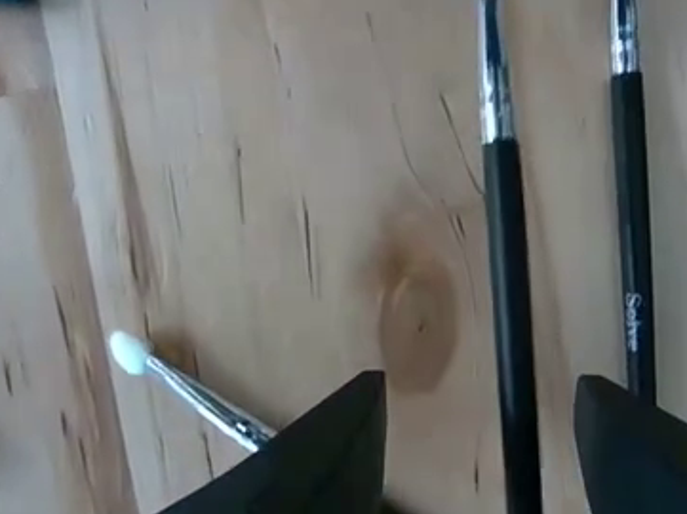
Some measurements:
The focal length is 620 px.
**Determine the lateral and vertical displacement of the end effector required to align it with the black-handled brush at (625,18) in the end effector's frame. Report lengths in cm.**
right 2.7 cm / up 6.6 cm

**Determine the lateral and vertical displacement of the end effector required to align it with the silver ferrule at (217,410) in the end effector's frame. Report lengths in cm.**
left 5.5 cm / down 1.0 cm

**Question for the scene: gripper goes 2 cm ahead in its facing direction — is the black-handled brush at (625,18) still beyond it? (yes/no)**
yes

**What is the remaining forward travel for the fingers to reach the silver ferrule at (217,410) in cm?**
about 1.5 cm

